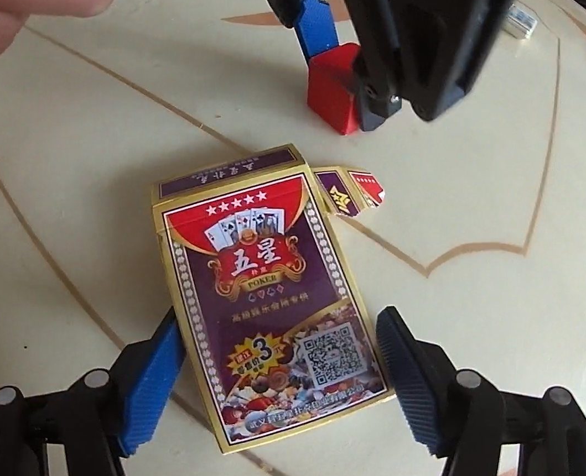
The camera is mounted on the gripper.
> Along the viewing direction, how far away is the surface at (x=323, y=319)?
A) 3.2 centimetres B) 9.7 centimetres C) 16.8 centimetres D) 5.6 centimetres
B)
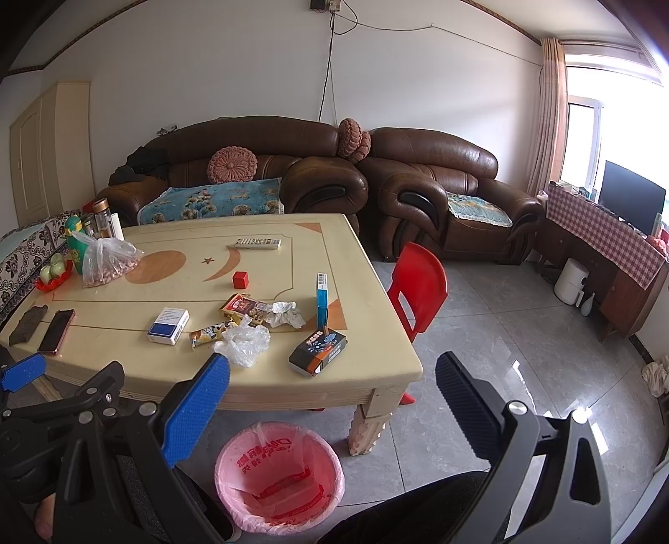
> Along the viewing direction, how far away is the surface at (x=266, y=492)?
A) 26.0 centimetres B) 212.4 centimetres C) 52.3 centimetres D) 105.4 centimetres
C)
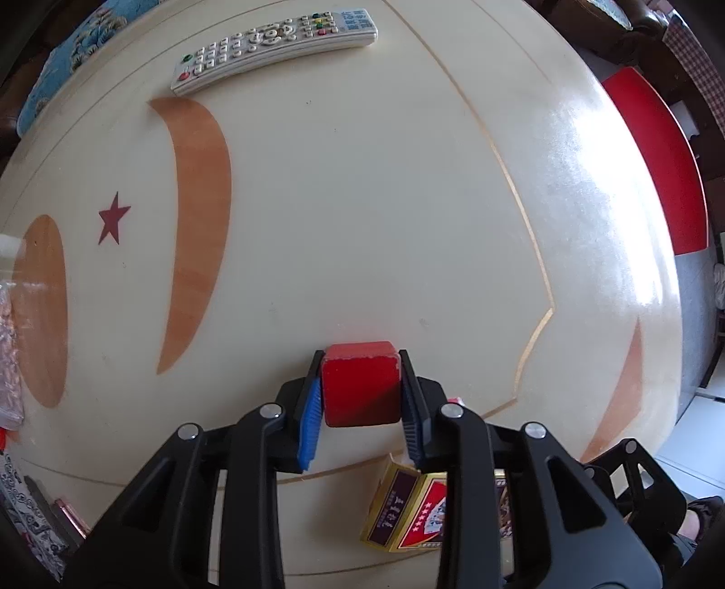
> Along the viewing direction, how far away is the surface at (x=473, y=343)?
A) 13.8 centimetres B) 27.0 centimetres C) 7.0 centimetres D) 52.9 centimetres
A)
